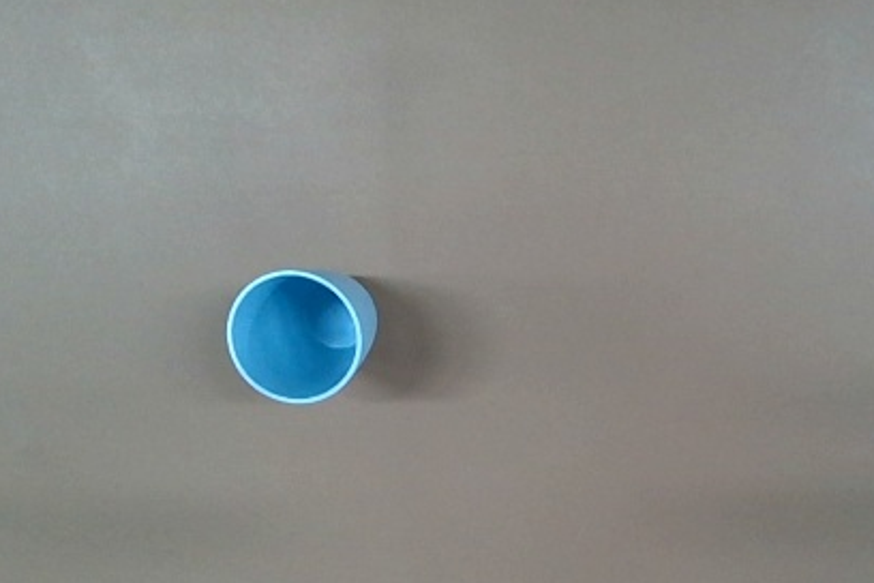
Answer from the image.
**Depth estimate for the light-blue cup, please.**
0.573 m

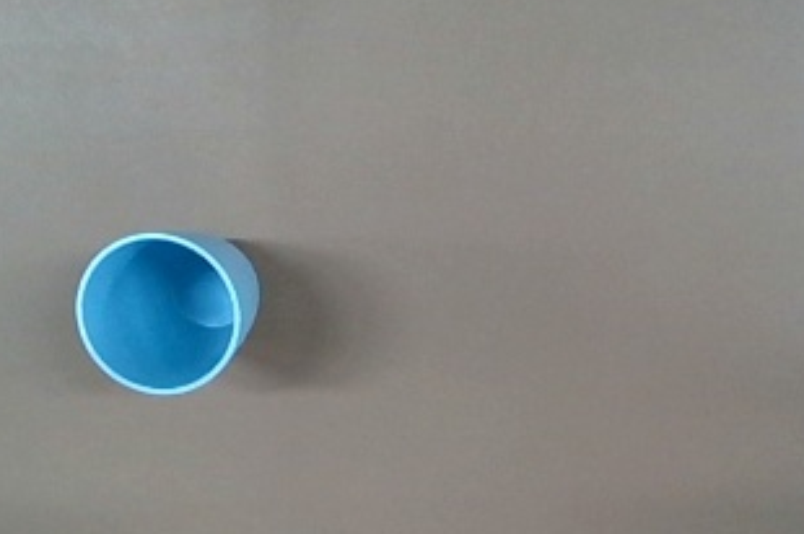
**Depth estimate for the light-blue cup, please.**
0.573 m

